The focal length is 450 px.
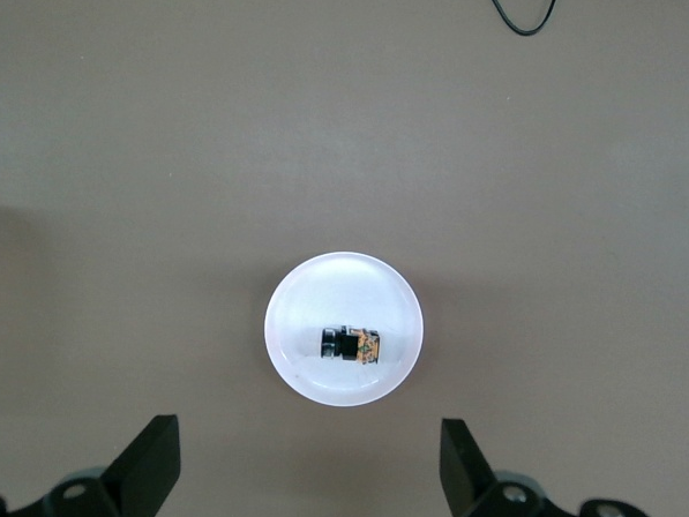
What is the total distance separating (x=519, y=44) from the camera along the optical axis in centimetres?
50.6

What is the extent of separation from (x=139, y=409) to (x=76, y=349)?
106mm

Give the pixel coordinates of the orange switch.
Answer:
[353,345]

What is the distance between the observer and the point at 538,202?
52.3cm

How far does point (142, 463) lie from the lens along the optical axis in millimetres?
121

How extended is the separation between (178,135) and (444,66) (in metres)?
0.315

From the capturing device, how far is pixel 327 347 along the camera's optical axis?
509 millimetres

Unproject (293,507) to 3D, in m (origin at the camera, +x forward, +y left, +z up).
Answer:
(0.562, 0.065, -0.319)

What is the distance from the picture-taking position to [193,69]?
510 millimetres

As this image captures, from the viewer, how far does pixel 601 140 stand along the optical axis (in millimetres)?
515

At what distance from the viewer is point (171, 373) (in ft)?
1.789

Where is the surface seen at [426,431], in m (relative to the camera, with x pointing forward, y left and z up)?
(0.551, -0.102, -0.215)

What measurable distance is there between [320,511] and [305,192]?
404 mm

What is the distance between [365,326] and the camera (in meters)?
0.534

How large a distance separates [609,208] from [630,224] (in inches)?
1.26

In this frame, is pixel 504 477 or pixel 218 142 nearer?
pixel 218 142

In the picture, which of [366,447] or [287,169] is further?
[366,447]

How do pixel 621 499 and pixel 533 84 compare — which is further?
pixel 621 499
